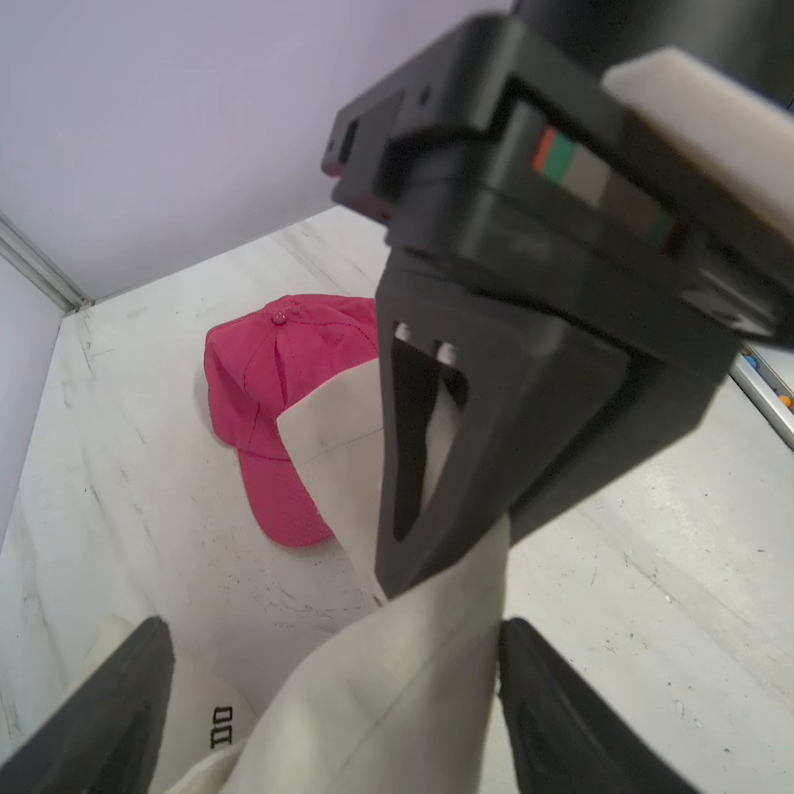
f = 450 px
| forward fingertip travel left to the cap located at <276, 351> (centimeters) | 34.6 |
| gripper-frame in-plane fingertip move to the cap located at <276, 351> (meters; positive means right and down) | [-0.062, 0.078] |
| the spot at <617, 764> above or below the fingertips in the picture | below |
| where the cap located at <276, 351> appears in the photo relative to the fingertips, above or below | above |
